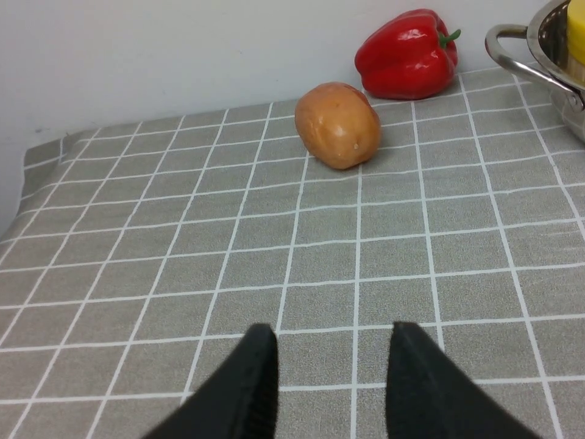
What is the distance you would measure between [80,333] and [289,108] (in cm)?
29.2

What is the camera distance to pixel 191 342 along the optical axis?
0.335m

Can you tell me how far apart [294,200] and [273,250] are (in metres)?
0.056

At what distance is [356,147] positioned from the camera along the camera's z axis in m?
0.413

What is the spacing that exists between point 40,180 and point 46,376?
250 mm

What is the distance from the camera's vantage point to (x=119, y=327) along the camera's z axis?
0.359m

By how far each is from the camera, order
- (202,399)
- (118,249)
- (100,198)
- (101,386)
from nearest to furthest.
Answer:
(202,399), (101,386), (118,249), (100,198)

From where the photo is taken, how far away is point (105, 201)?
18.89 inches

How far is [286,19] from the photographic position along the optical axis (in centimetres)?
51.4

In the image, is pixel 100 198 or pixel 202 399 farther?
pixel 100 198

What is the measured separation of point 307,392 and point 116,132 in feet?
1.282

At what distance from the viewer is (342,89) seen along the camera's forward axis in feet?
1.392

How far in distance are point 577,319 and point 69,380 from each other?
11.45 inches

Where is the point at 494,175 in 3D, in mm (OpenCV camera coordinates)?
(148, -32, 397)

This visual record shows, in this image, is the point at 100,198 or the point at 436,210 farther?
the point at 100,198

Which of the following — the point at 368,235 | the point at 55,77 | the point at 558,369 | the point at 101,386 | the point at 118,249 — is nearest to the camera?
the point at 558,369

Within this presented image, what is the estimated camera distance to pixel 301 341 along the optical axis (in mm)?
318

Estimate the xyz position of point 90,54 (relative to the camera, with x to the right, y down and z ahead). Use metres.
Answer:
(-0.197, -0.161, 0.553)

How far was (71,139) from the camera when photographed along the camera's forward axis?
1.957 feet

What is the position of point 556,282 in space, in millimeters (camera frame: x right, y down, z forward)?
(152, 36, 310)

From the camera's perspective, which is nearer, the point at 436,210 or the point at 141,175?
the point at 436,210

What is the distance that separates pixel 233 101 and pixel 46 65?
0.608ft

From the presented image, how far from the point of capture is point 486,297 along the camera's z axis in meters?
0.313
